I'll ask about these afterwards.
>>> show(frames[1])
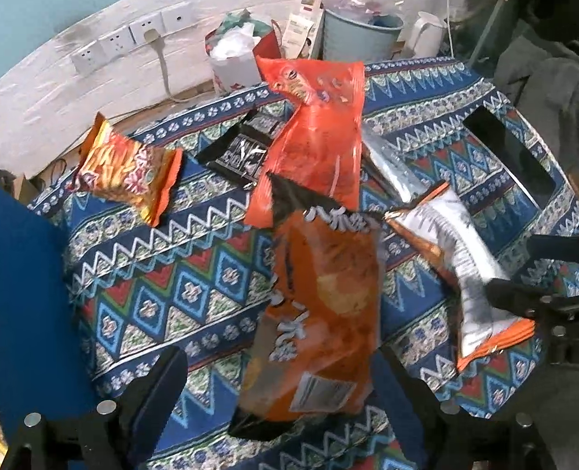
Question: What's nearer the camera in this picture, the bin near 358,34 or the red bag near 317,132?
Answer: the red bag

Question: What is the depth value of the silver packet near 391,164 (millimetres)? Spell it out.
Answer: two hundred forty-nine millimetres

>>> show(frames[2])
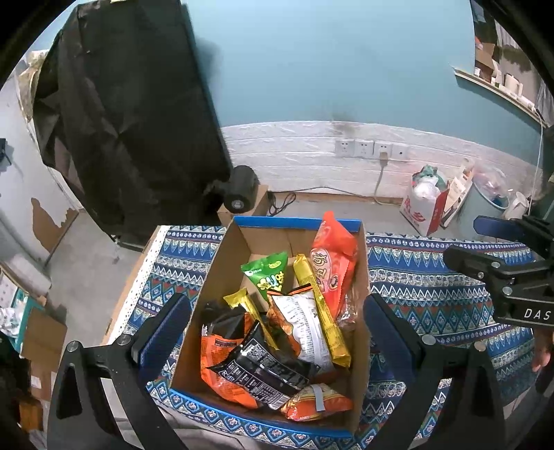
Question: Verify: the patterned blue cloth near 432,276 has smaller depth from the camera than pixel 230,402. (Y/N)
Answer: N

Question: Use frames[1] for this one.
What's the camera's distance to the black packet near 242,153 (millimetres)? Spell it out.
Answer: two hundred twenty-four millimetres

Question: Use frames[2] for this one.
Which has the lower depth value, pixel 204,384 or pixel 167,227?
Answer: pixel 204,384

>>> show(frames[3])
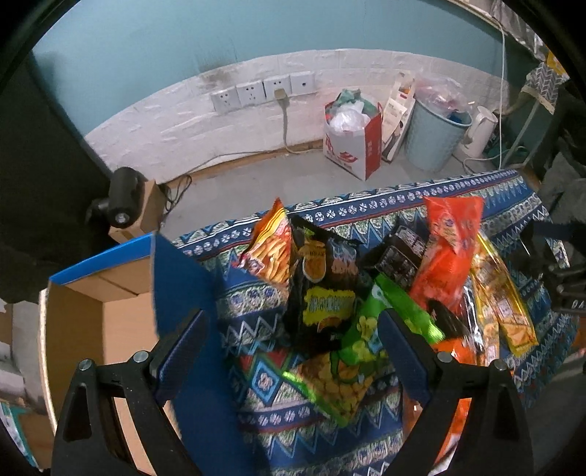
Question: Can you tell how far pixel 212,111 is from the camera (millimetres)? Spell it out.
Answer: six hundred five millimetres

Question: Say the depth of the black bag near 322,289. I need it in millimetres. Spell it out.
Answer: one hundred seventy-five millimetres

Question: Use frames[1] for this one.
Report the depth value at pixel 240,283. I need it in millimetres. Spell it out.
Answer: two hundred sixteen millimetres

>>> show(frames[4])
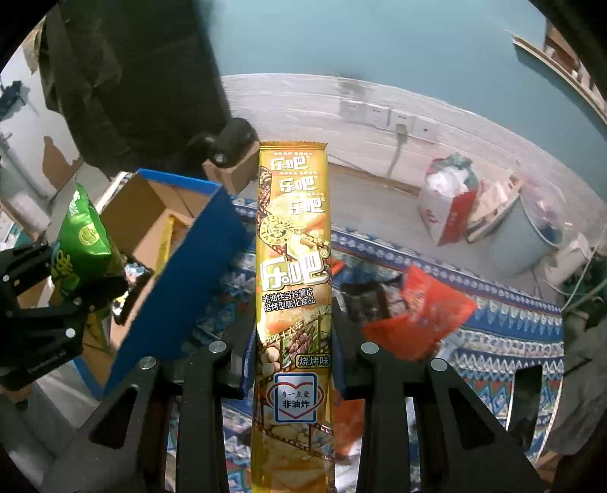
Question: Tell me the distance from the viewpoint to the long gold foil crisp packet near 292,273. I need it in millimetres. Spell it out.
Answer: one hundred two millimetres

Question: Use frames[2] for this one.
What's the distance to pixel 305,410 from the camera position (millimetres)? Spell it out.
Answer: one hundred sixty-nine millimetres

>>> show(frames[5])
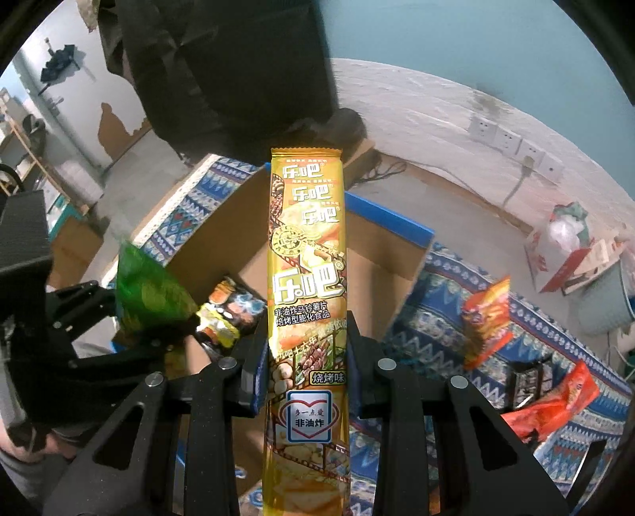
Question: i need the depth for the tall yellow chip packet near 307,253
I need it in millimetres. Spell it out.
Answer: one hundred seven millimetres

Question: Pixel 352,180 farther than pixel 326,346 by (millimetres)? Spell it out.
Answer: seven hundred fifty-six millimetres

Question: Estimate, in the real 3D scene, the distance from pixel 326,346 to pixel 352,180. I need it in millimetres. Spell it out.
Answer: eight hundred thirty-four millimetres

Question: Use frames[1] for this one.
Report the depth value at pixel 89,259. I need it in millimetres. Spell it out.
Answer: one hundred ninety-eight millimetres

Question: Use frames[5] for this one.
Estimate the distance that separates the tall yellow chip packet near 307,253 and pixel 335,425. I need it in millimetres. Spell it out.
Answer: seventy-five millimetres

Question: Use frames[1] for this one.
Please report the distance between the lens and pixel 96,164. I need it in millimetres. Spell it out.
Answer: one hundred eighty-one millimetres

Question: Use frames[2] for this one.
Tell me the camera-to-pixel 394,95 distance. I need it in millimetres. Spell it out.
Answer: five hundred eighty-six millimetres

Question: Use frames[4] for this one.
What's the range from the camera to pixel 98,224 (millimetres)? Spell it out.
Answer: one hundred ten millimetres

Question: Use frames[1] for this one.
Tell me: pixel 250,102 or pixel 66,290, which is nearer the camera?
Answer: pixel 66,290

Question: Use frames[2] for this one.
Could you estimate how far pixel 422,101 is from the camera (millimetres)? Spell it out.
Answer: five hundred fifty-nine millimetres

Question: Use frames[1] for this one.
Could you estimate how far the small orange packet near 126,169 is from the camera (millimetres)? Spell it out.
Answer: one hundred ninety-four millimetres

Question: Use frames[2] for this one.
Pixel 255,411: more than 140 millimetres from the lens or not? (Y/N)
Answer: Y

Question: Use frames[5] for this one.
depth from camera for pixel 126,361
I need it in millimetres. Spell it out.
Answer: one hundred four millimetres

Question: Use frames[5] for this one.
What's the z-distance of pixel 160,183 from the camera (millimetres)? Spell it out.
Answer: one thousand two hundred twenty-two millimetres

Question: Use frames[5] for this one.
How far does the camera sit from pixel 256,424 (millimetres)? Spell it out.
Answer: two hundred thirty-nine millimetres

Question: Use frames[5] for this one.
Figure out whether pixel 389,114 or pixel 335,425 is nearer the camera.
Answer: pixel 335,425

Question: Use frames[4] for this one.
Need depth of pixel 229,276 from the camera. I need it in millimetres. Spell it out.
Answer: three hundred twenty-one millimetres

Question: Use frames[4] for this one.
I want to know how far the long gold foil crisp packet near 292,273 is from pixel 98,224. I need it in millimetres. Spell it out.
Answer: one hundred twenty-six millimetres

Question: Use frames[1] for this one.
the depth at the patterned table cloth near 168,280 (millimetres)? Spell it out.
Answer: two hundred six millimetres

